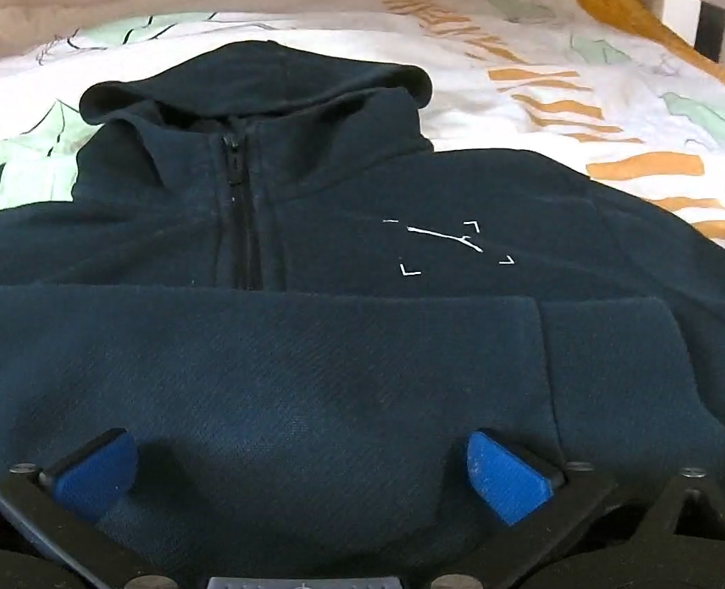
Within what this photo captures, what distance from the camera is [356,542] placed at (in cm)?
11.7

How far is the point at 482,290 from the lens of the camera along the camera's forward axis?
0.617 feet

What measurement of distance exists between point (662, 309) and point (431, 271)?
0.09 metres

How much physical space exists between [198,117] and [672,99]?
501mm

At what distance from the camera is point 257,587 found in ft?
0.19

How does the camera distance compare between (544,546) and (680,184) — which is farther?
(680,184)

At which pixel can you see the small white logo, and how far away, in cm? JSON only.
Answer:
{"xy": [447, 243], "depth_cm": 21.1}

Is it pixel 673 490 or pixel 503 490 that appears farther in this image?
pixel 503 490

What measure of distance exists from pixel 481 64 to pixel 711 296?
384mm

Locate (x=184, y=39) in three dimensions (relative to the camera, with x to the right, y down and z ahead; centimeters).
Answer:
(-17.9, -27.3, 47.4)

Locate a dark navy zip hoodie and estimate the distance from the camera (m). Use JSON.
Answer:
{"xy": [308, 243], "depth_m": 0.209}

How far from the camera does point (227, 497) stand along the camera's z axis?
123 mm

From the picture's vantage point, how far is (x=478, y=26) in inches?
26.98

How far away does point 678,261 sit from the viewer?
0.687 feet

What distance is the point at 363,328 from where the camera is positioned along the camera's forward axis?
0.532 ft

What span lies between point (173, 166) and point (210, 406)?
15.8 centimetres

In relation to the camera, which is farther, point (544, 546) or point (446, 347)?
point (446, 347)

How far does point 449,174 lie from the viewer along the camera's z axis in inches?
9.89

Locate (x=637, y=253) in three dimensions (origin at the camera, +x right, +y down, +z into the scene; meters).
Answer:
(0.127, -0.020, 0.213)
